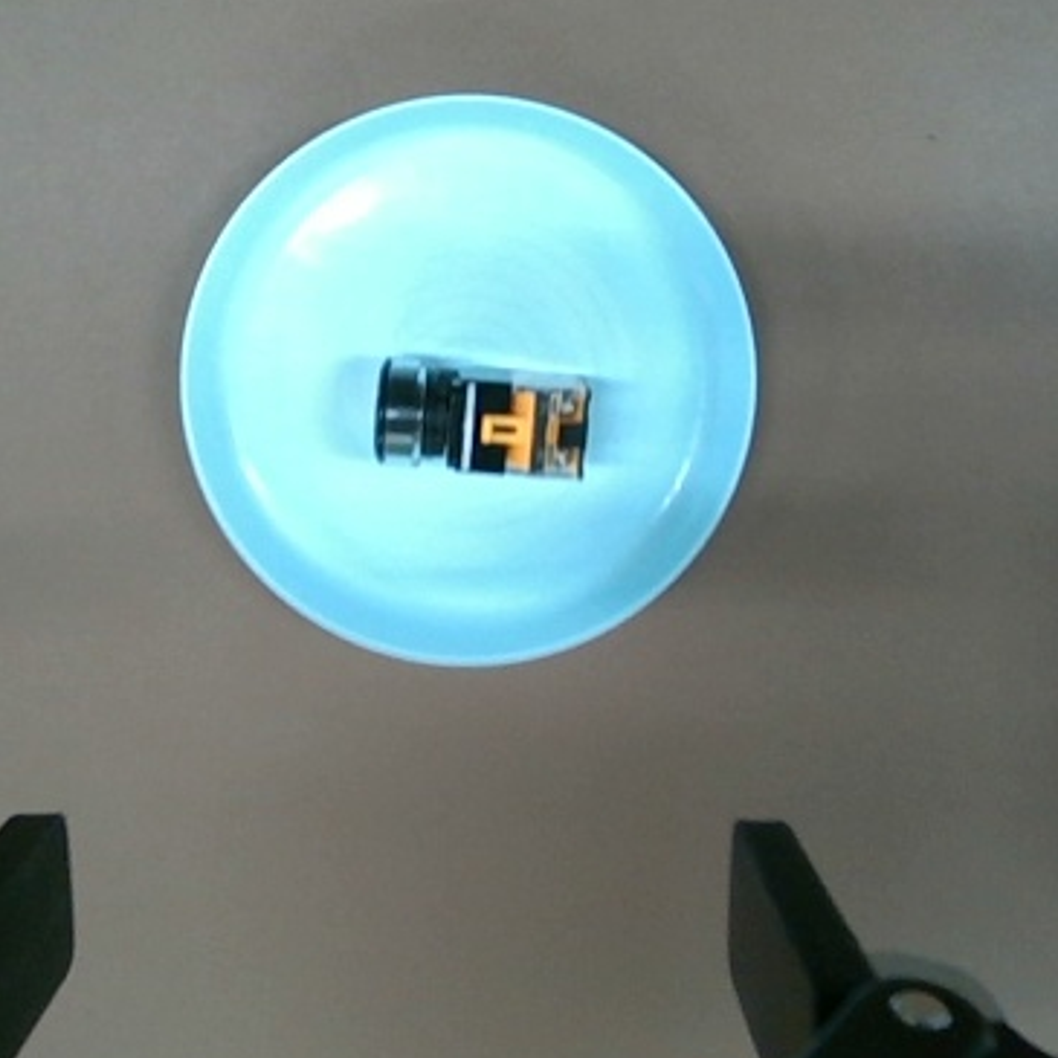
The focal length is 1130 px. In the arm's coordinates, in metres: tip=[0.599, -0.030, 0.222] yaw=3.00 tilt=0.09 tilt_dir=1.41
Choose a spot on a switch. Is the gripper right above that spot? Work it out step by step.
Switch: pixel (485, 421)
Where the gripper would land: (441, 521)
Error right in the picture ≈ 0.016 m
Error up in the picture ≈ 0.040 m
Picture right, in the arm's axes = (cos(yaw), sin(yaw)) = (cos(3.00), sin(3.00)) = (-0.990, 0.141)
Picture up, in the arm's axes = (-sin(yaw), cos(yaw)) = (-0.141, -0.990)
Move = error right × picture right + error up × picture up = 0.016 × (-0.990, 0.141) + 0.040 × (-0.141, -0.990) = (-0.021, -0.037) m
Goal = tip + move = (0.599, -0.030) + (-0.021, -0.037) = (0.578, -0.067) m
Length of the move = √((-0.021)² + (-0.037)²) = 0.043 m
Lined up (within 0.02 m)? 0.043 ≥ 0.02, so no
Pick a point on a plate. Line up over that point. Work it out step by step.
Plate: pixel (404, 242)
Where the gripper would land: (441, 521)
Error right in the picture ≈ -0.009 m
Error up in the picture ≈ 0.095 m
Picture right, in the arm's axes = (cos(yaw), sin(yaw)) = (cos(3.00), sin(3.00)) = (-0.990, 0.141)
Picture up, in the arm's axes = (-sin(yaw), cos(yaw)) = (-0.141, -0.990)
Move = error right × picture right + error up × picture up = -0.009 × (-0.990, 0.141) + 0.095 × (-0.141, -0.990) = (-0.004, -0.095) m
Goal = tip + move = (0.599, -0.030) + (-0.004, -0.095) = (0.595, -0.125) m
Length of the move = √((-0.004)² + (-0.095)²) = 0.095 m
Lined up already (within 0.02 m)? 0.095 ≥ 0.02, so no
